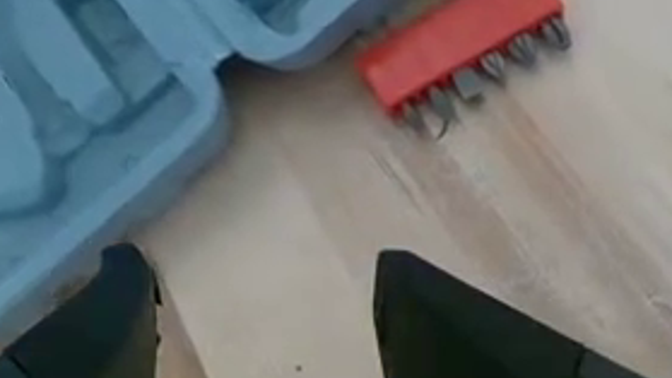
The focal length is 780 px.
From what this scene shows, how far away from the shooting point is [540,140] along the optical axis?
199 millimetres

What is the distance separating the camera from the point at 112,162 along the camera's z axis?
0.723 ft

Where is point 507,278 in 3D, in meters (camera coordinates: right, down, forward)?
(0.039, 0.021, 0.194)

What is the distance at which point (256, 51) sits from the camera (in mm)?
201

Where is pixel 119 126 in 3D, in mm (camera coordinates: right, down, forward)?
(-63, -18, 221)

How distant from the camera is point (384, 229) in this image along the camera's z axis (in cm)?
20.4

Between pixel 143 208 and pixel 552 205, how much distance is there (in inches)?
4.05

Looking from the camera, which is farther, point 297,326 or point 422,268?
point 297,326

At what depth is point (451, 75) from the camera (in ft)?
0.67

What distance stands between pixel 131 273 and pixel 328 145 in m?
0.12

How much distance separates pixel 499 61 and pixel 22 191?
0.445 ft

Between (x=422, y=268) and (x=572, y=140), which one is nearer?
(x=422, y=268)

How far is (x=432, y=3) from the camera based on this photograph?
0.21 meters

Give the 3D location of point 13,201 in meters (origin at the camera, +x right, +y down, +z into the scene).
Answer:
(-0.095, 0.004, 0.219)

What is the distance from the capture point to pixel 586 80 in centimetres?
20.0

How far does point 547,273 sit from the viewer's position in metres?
0.19

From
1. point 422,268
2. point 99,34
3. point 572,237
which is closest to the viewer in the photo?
point 422,268

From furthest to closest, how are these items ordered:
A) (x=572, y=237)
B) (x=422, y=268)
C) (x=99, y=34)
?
(x=99, y=34) > (x=572, y=237) > (x=422, y=268)

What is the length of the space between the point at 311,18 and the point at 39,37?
90 millimetres

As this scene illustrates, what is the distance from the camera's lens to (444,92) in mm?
208

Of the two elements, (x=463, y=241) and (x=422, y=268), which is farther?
(x=463, y=241)

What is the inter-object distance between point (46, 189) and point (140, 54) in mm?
48
